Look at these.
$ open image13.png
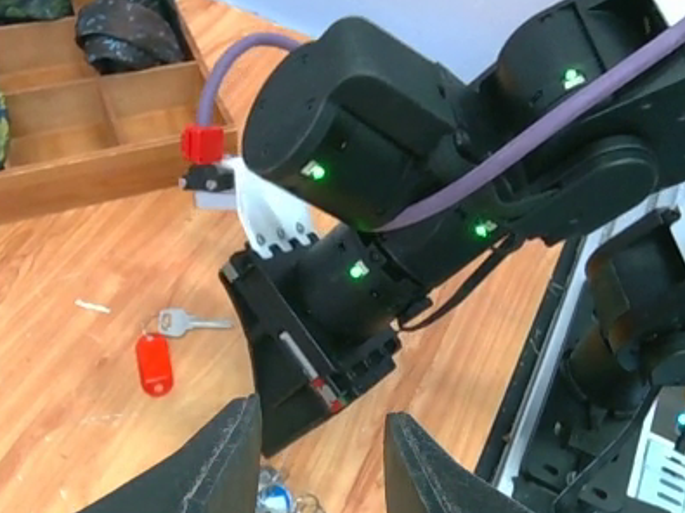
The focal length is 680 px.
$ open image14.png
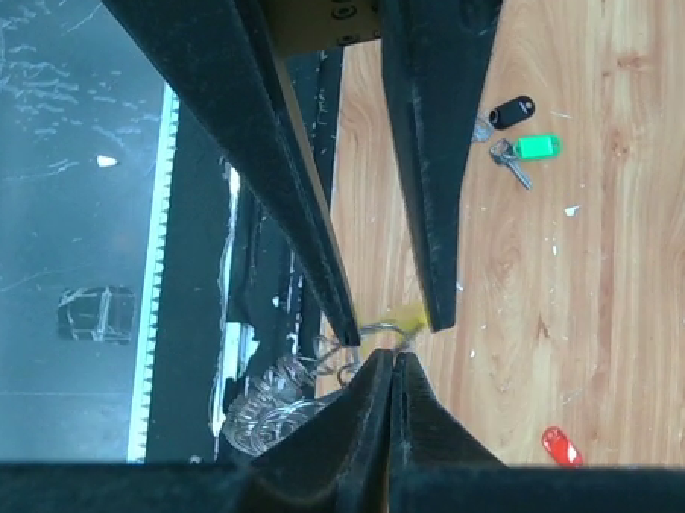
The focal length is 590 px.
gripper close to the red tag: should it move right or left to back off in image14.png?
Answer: left
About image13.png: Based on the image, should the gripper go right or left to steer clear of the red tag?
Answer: right
